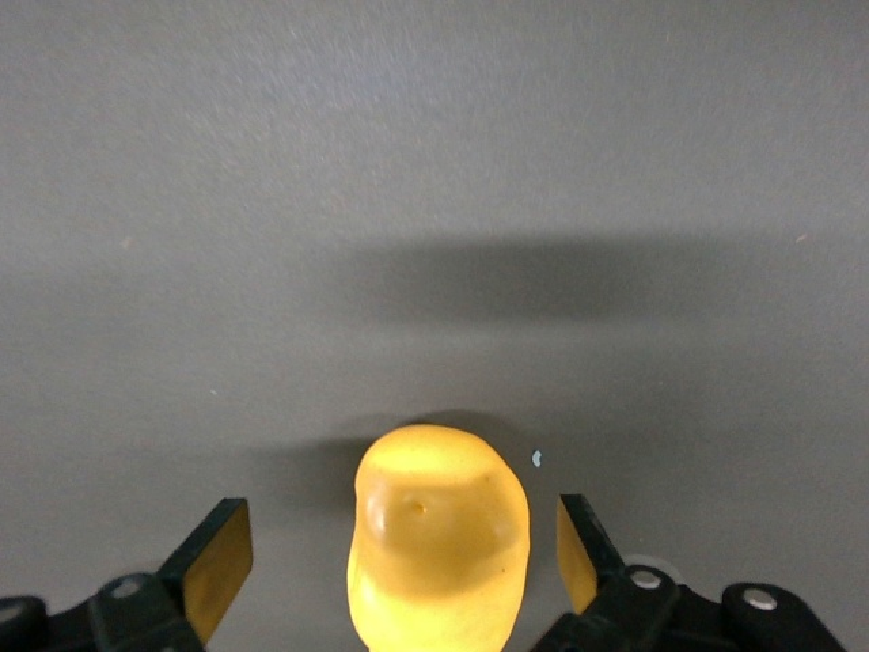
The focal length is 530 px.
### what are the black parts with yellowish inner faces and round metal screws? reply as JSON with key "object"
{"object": "gripper fingers"}

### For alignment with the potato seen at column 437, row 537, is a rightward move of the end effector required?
Yes

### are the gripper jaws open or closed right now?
The jaws are open, with a clear gap between them.

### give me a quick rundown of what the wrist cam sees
A smooth, shiny yellow lump, possibly a toy potato, sits on a plain grey surface at the bottom of the frame, partly cut off. Black gripper fingers with yellowish pads are on either side of it. There are soft shadows on the surface and a tiny pale blue speck near the lump.

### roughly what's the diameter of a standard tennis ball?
A standard tennis ball is about 6.7 cm in diameter.

